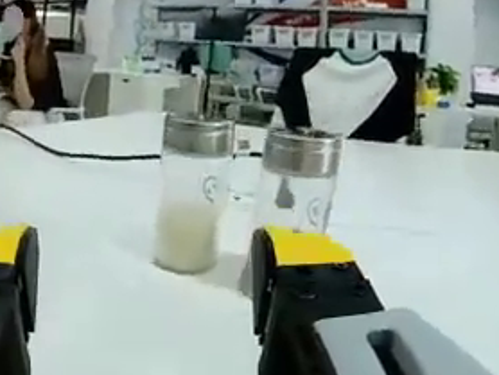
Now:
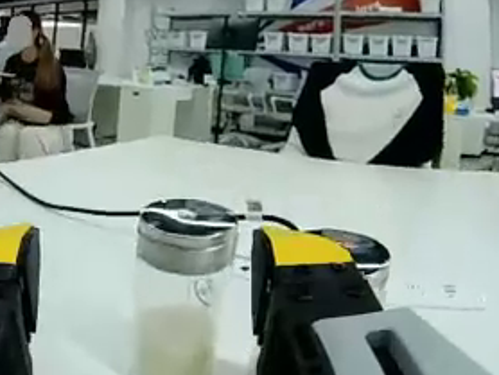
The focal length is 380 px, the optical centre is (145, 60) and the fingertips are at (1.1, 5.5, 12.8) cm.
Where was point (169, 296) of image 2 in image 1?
[184, 195]
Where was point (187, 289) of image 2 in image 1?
[198, 189]
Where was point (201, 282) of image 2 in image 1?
[208, 183]
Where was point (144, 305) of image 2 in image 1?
[163, 201]
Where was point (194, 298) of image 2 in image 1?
[203, 197]
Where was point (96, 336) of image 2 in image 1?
[115, 237]
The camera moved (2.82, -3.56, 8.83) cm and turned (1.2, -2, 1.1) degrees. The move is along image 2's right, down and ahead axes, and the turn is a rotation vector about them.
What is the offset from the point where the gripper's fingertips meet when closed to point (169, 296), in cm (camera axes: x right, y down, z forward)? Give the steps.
In image 1: (184, 195)
Lens distortion: too large to triangulate
Depth ~ 16.7 cm
Right of the camera ~ 1.2 cm
Down from the camera ~ 12.1 cm
From the fingertips = (right, down, depth) - fingertips = (1.2, 12.1, 16.7) - (1.1, 5.5, 12.8) = (0.1, 6.6, 3.9) cm
Is that point where the fingertips would close? no
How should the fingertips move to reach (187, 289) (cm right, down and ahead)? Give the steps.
In image 1: (198, 189)
Lens distortion: too large to triangulate
Depth ~ 16.5 cm
Right of the camera ~ 2.1 cm
Down from the camera ~ 11.5 cm
From the fingertips = (right, down, depth) - fingertips = (2.1, 11.5, 16.5) - (1.1, 5.5, 12.8) = (1.0, 6.0, 3.7) cm
Is that point where the fingertips would close? no
